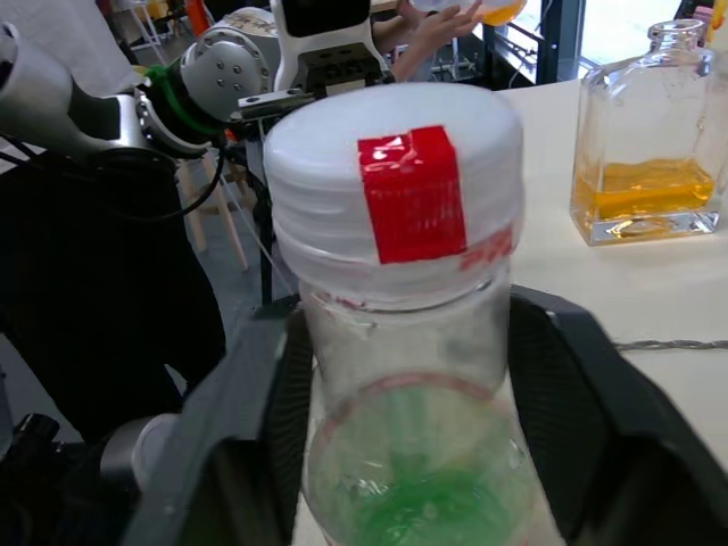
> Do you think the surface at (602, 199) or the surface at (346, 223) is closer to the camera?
surface at (346, 223)
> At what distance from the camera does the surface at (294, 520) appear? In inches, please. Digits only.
2.8
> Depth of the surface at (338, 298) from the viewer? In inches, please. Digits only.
2.9
